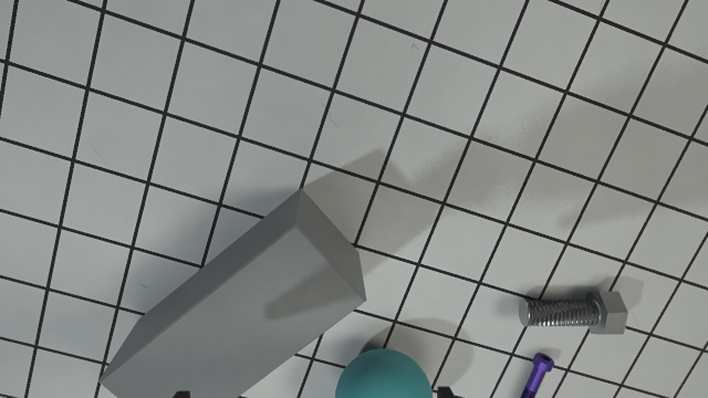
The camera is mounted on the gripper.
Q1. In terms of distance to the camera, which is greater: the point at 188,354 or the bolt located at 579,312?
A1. The bolt located at 579,312 is further away.

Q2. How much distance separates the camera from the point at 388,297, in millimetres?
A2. Close to 236 mm.

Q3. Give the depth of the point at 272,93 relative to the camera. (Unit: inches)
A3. 8.1 in, roughly.

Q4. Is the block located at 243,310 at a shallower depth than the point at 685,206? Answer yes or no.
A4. Yes.

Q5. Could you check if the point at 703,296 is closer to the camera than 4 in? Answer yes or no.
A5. No.

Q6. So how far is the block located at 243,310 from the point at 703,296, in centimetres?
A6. I'd say 21.3 cm.

